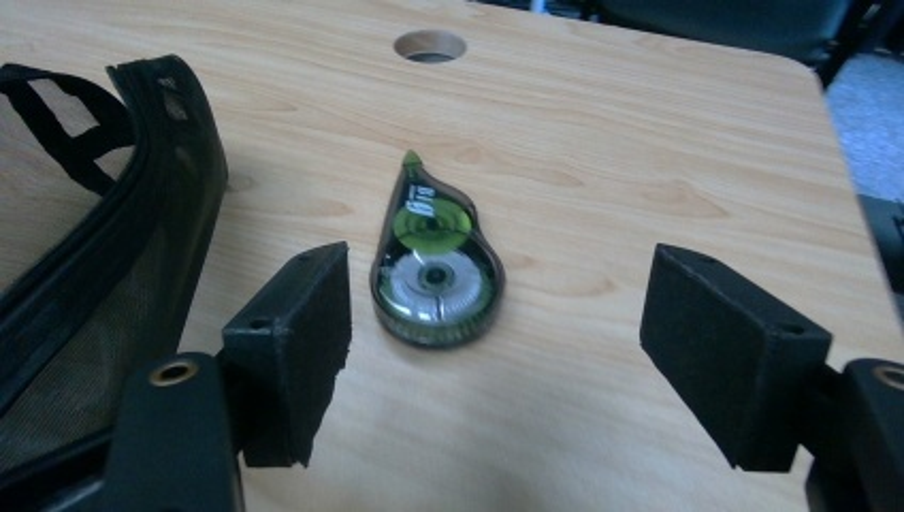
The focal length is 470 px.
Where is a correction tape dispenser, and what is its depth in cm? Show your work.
Pixel: (438, 274)
Endpoints: (379, 239), (505, 273)
Apparent size = √((505 - 379)² + (273 - 239)²) = 131 px
Physical size ≈ 5.1 cm
Depth = focal length × physical size / apparent size = 470 × 5.1 / 131 = 18.3 cm
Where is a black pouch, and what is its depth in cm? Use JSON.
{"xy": [107, 229], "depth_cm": 9.9}
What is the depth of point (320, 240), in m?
0.197
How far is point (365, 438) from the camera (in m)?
0.143
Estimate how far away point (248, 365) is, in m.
0.068
